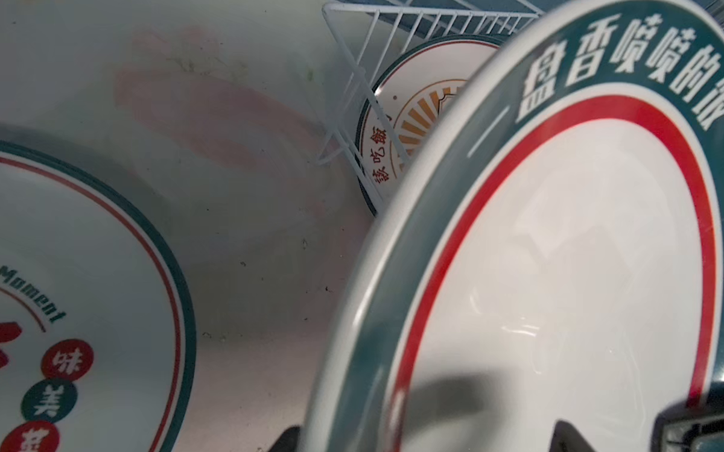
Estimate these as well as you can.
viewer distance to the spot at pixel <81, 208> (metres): 0.236
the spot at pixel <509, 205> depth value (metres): 0.099
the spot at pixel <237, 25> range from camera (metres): 0.378
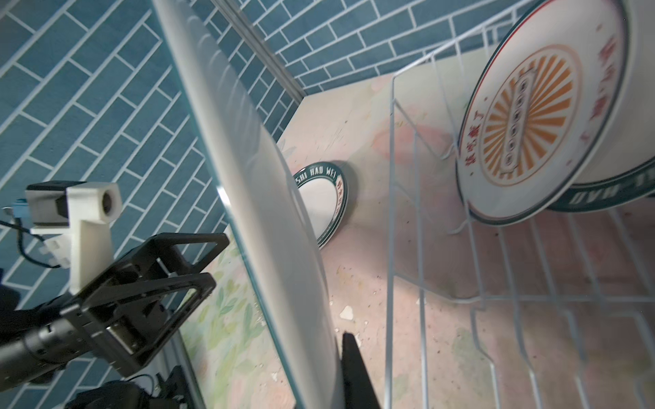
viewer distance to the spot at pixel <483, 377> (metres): 0.207
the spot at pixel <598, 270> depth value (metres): 0.195
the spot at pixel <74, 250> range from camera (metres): 0.175
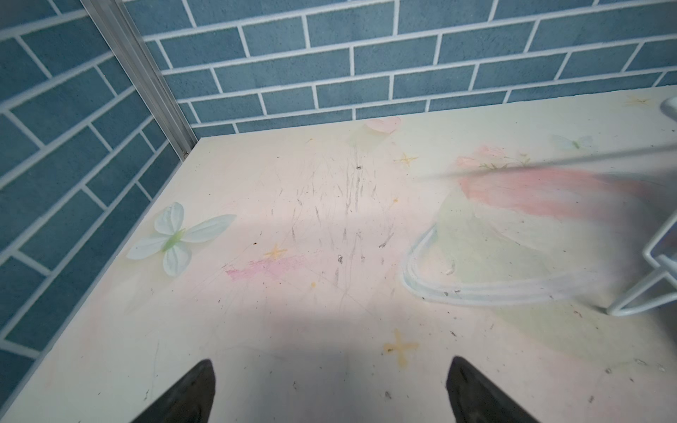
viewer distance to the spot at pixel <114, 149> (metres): 0.332
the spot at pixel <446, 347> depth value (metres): 0.164
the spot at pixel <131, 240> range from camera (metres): 0.287
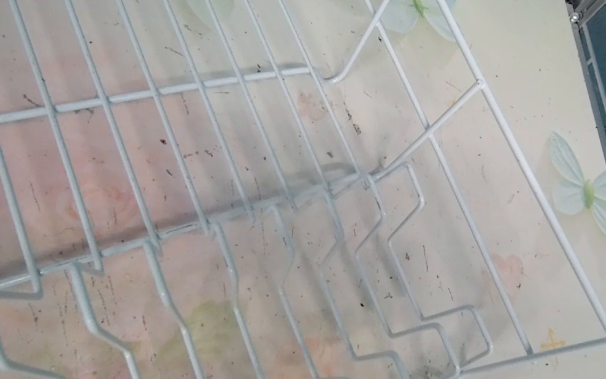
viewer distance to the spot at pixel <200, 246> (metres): 0.272
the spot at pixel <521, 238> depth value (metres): 0.322
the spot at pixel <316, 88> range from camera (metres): 0.333
